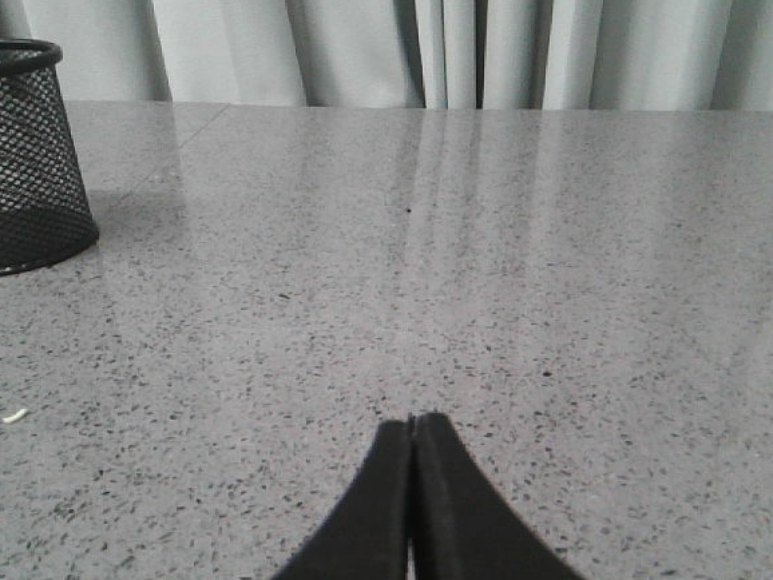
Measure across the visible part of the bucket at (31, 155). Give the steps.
Physical span ≈ 11.6 cm
Edges: (41, 40), (41, 266)
Span in pixels = 266 - 40 = 226 px
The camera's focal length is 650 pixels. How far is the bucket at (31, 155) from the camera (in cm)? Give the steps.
Distance from the camera = focal length * physical span / span in pixels = 650 * 11.6 / 226 = 33.4 cm
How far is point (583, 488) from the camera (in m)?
0.202
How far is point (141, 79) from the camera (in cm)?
63.8
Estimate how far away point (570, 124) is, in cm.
56.6
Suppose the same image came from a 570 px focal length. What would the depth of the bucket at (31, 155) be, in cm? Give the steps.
Distance from the camera = focal length * physical span / span in pixels = 570 * 11.6 / 226 = 29.3 cm
